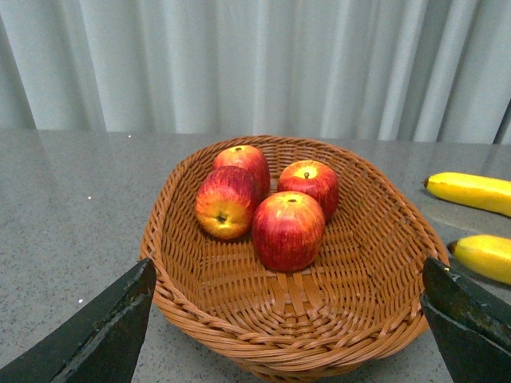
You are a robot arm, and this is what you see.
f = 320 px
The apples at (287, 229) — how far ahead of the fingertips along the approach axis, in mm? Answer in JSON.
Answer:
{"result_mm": 142}
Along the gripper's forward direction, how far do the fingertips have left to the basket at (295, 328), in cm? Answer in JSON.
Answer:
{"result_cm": 8.3}
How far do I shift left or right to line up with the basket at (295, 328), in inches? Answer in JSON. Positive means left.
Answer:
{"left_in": -0.9}
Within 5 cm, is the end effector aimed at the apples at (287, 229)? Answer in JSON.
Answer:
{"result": false}
